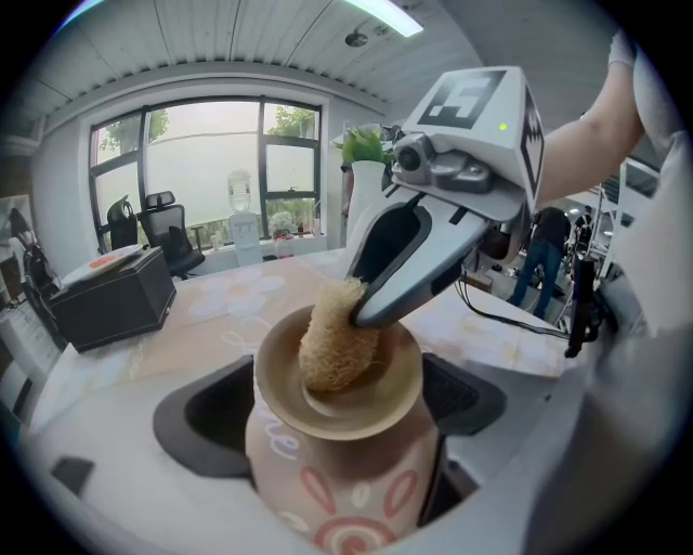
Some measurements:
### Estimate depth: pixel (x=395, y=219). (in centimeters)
13.0

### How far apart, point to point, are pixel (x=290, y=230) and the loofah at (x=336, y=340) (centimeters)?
253.2

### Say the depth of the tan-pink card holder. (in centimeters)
Can't see any tan-pink card holder.

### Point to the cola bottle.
Not in view.

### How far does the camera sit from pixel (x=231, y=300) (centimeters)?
23.5

